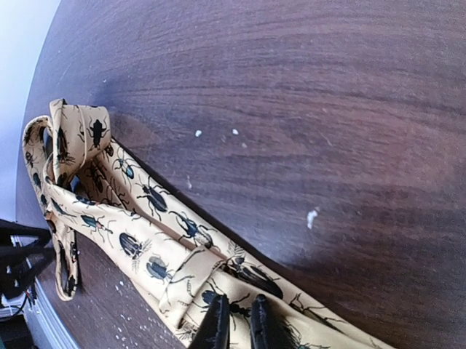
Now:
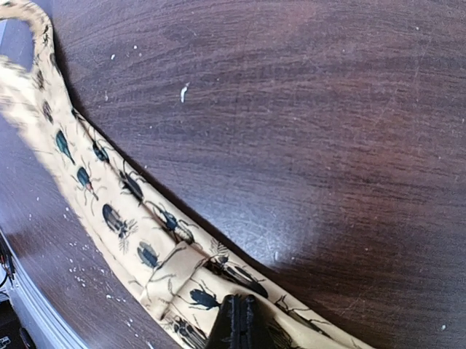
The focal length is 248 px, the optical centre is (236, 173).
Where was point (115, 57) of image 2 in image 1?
[202, 135]
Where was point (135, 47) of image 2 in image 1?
[234, 132]
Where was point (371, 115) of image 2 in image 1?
out of view
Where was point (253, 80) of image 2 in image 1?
[399, 223]
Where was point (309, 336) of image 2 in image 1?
moved
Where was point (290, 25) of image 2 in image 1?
[443, 163]
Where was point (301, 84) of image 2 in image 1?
[445, 235]
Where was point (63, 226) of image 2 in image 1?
[113, 296]
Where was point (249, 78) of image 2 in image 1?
[395, 219]
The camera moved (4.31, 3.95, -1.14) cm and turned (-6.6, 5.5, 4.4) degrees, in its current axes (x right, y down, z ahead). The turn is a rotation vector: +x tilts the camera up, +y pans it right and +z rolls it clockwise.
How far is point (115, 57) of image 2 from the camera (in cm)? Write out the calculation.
In image 1: (202, 135)
Lens distortion: too large to triangulate
Depth ≈ 12.4 cm
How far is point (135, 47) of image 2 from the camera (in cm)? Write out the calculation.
In image 1: (234, 132)
Lens distortion: too large to triangulate
Depth ≈ 11.6 cm
